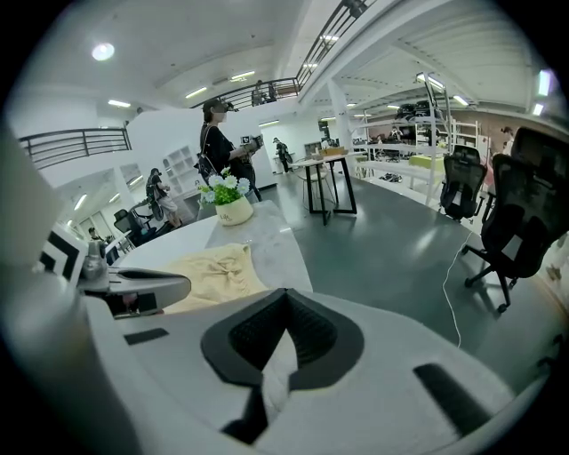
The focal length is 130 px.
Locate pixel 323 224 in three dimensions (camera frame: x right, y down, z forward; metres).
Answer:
(0.468, 0.024, 1.653)

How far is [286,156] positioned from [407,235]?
16.133 ft

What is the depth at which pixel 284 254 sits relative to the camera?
0.267 metres

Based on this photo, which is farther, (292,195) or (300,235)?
(292,195)

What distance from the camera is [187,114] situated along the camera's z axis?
2.506 m

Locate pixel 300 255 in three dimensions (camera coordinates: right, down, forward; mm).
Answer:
(27, 64, 254)

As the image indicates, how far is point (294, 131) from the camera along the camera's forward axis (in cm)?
503.5

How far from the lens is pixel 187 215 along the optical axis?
3214 mm

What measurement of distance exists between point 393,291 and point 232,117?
4.464 metres

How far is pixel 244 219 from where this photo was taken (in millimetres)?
441

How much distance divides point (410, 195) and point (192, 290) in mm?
2812

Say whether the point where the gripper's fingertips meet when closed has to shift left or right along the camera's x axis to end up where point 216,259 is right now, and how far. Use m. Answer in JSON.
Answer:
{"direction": "left", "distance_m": 0.133}

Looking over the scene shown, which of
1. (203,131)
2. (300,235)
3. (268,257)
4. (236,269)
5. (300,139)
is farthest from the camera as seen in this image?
(300,139)

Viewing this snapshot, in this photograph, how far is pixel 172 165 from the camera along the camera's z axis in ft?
9.520

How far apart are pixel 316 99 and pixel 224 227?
5.083 m

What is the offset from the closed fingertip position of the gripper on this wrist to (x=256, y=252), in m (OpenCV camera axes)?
(-0.059, 0.015, 0.185)

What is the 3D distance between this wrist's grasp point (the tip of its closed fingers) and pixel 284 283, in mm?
113

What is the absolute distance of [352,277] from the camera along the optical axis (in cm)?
94.7

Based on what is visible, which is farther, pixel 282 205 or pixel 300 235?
pixel 282 205

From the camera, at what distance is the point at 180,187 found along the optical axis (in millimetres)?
3222

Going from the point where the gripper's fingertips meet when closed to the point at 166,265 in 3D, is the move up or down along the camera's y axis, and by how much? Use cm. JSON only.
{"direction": "down", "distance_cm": 7.4}

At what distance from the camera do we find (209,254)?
0.290 m

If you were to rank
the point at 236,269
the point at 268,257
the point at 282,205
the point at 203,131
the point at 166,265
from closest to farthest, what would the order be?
the point at 236,269, the point at 268,257, the point at 166,265, the point at 203,131, the point at 282,205

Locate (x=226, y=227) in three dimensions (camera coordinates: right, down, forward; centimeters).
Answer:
(-20.9, 1.6, 44.8)

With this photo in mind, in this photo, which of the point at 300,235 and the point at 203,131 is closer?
the point at 203,131

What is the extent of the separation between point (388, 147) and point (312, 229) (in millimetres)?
2172

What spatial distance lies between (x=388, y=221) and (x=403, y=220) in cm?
18.7
